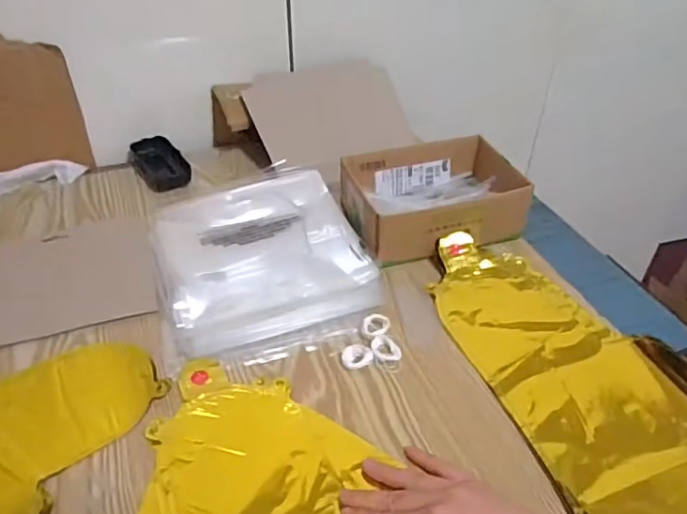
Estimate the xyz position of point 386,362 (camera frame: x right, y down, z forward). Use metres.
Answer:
(0.039, 0.096, 0.518)

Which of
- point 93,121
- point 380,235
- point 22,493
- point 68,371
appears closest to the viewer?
point 22,493

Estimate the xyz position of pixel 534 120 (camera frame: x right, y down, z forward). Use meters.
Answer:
(0.351, -0.251, 1.061)

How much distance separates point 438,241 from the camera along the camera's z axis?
621 mm

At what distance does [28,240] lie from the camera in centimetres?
65.4

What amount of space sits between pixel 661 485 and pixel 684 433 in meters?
0.07

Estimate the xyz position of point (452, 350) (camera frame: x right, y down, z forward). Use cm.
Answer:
(10.2, 8.7, 53.7)

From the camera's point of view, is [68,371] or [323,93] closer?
[68,371]

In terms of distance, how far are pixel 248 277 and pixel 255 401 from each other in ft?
0.49

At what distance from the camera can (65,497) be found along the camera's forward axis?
420mm

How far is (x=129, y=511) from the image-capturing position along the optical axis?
414 mm

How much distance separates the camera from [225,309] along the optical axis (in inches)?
21.93

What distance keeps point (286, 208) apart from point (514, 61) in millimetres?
573

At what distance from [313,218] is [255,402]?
0.814 ft

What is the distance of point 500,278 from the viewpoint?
601 mm

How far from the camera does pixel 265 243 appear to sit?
63.2 centimetres

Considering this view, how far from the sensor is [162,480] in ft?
1.42

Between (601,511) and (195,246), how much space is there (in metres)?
0.46

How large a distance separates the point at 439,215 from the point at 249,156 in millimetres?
325

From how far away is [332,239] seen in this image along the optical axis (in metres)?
0.63

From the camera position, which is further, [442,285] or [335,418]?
[442,285]

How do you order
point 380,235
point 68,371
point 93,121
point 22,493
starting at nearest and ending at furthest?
point 22,493
point 68,371
point 380,235
point 93,121

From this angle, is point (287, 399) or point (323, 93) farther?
point (323, 93)
